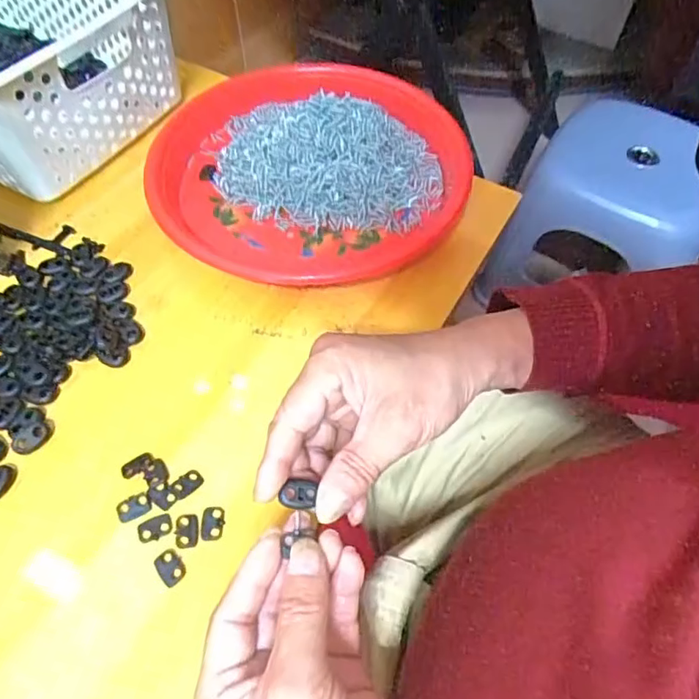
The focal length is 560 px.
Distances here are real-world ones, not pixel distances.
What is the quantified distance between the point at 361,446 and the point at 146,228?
263mm

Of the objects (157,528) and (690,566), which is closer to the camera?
(690,566)

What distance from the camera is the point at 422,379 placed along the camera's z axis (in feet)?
0.93

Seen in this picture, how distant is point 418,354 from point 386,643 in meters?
0.17

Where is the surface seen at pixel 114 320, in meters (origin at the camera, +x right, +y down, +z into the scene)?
(-0.161, -0.020, 0.386)

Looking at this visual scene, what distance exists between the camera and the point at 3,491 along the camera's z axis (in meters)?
0.33

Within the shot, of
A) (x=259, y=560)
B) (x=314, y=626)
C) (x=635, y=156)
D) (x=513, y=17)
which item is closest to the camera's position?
(x=314, y=626)

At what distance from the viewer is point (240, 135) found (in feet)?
1.56

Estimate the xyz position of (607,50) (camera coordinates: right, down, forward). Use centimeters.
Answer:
(67.3, -78.0, 140.7)

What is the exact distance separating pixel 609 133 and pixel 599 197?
0.393ft

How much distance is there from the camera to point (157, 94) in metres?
0.48

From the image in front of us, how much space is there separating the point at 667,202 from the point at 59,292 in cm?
78.1

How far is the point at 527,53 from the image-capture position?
1304mm

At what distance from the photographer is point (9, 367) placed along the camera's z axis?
0.37 meters

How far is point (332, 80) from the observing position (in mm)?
498

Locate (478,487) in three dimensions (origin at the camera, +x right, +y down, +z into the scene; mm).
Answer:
(91, 98, 396)

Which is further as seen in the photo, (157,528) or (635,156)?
(635,156)

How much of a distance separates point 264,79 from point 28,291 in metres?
0.27

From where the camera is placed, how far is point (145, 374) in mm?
373

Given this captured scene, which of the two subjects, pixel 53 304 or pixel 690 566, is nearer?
pixel 690 566

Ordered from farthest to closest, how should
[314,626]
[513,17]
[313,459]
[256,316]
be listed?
1. [513,17]
2. [256,316]
3. [313,459]
4. [314,626]

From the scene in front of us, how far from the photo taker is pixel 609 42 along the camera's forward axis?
142.4 cm

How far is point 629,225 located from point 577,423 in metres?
0.50
